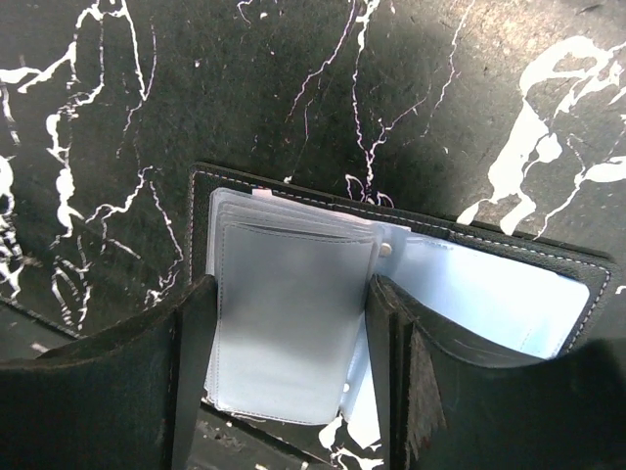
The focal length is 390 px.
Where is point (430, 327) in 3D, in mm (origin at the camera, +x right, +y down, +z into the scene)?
(28, 21, 90)

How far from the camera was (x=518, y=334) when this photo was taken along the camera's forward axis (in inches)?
5.41

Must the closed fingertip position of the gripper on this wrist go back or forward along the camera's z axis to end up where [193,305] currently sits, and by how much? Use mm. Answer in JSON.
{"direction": "back", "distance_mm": 41}

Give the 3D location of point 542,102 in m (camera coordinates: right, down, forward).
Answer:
(0.069, -0.041, 0.116)

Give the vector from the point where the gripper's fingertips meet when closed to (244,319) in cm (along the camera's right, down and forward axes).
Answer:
(-1.9, 1.5, 0.0)

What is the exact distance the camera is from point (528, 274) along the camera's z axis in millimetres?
133

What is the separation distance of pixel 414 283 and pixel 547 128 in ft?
0.214

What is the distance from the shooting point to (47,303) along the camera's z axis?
8.13 inches

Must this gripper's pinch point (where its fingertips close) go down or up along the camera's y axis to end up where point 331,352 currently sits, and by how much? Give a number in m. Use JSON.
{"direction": "down", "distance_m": 0.028}

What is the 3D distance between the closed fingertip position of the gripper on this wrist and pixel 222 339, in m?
0.038

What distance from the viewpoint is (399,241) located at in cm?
13.7

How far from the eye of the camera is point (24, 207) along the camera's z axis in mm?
182

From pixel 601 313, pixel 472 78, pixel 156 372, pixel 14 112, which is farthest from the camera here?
pixel 14 112

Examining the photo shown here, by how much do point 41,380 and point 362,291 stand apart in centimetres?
10.6

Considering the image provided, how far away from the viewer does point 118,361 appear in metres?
0.066

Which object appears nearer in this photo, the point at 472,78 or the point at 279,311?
the point at 472,78

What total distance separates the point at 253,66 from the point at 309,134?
30 millimetres

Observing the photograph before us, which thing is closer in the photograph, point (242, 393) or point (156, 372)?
point (156, 372)

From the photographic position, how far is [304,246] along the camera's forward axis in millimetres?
135

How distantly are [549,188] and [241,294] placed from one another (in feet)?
0.370

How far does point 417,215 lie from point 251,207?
5.9 cm

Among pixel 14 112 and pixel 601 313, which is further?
pixel 14 112

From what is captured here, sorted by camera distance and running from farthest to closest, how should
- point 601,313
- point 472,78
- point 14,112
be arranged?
1. point 14,112
2. point 601,313
3. point 472,78

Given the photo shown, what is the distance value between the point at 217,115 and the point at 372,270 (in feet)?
0.262

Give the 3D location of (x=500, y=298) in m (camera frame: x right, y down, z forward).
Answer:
(0.066, 0.021, 0.135)

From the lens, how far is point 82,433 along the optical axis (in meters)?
0.058

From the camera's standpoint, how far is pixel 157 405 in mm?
81
